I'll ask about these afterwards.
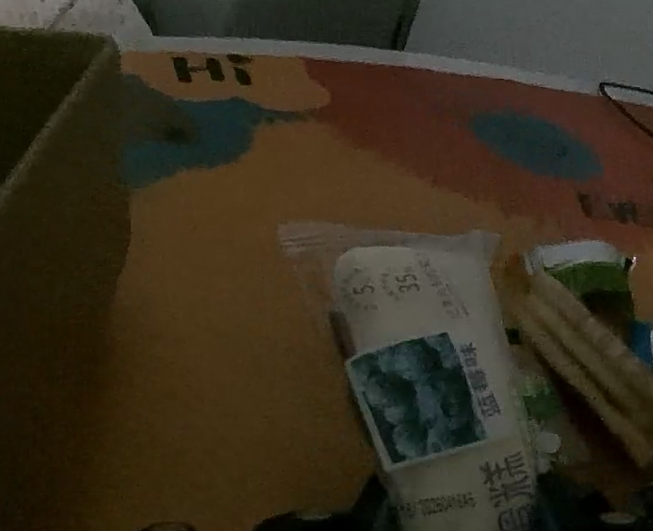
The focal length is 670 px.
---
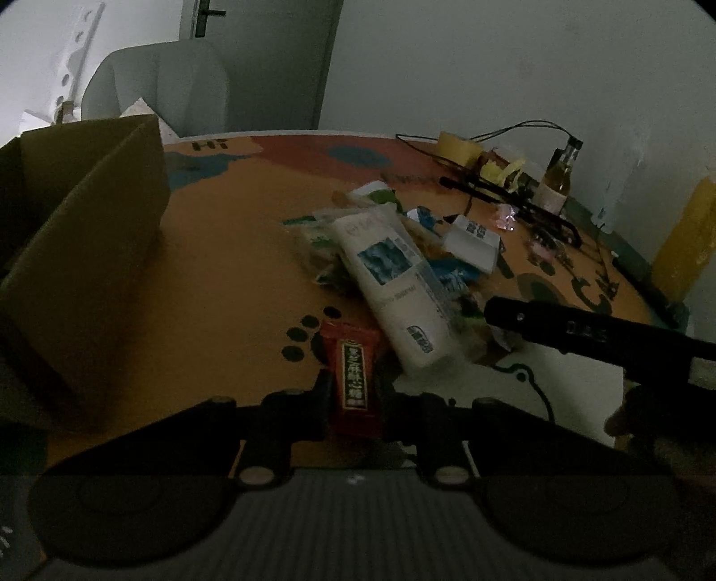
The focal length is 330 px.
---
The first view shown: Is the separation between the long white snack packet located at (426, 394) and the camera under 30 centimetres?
Yes.
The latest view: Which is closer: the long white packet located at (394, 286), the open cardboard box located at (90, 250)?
The open cardboard box.
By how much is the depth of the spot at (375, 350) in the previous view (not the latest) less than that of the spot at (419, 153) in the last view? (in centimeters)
38.3 centimetres.
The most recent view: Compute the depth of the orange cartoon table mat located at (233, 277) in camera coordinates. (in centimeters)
About 22.5 centimetres.
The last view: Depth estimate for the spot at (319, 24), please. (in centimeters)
About 139.4 centimetres.
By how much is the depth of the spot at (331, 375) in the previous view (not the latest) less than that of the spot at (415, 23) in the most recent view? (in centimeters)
72.2 centimetres.
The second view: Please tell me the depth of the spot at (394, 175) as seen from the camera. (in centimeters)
About 42.4 centimetres.
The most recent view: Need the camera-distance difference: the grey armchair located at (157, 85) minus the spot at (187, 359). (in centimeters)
About 54.4 centimetres.
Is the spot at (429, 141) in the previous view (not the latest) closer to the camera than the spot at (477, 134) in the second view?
Yes.
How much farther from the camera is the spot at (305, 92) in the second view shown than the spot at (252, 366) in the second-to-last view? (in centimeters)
145.4 centimetres.
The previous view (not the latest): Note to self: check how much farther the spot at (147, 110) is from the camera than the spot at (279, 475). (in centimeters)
About 15.9 centimetres.
